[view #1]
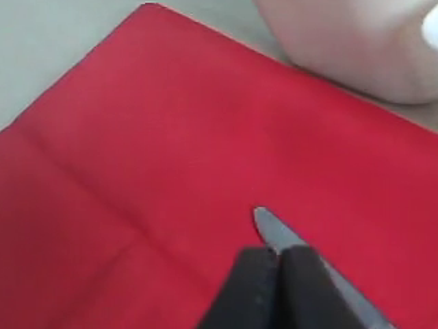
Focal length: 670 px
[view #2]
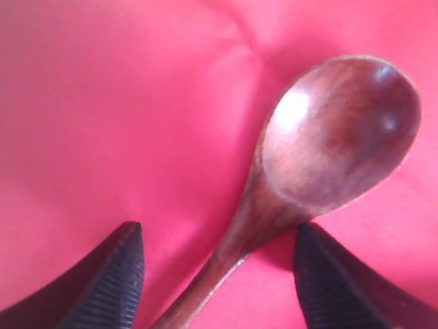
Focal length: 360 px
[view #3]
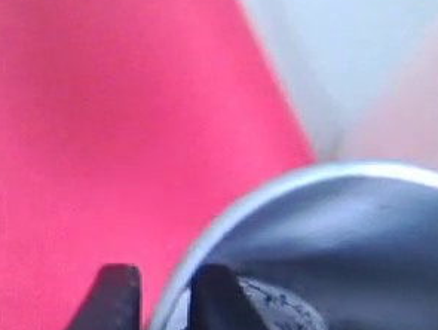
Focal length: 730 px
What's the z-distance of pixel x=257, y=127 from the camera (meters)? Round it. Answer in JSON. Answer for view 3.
{"value_m": 0.27}

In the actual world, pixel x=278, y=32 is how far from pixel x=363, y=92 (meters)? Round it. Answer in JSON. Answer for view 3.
{"value_m": 0.04}

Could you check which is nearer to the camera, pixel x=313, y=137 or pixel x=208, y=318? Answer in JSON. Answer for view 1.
{"value": "pixel x=208, y=318"}

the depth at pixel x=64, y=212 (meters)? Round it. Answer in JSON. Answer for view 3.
{"value_m": 0.24}

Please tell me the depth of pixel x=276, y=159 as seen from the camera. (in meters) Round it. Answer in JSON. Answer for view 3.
{"value_m": 0.26}

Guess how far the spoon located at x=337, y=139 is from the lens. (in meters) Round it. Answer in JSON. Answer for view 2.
{"value_m": 0.12}

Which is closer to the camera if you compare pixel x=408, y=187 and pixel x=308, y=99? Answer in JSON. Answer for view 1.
{"value": "pixel x=408, y=187"}

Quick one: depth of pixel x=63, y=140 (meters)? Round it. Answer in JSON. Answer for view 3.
{"value_m": 0.25}

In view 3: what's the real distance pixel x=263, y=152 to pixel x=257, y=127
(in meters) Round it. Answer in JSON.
{"value_m": 0.01}

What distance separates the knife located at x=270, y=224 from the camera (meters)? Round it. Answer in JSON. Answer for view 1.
{"value_m": 0.37}

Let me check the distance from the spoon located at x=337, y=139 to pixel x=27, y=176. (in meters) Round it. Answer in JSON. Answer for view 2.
{"value_m": 0.11}

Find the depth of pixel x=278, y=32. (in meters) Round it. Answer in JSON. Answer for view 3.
{"value_m": 0.30}

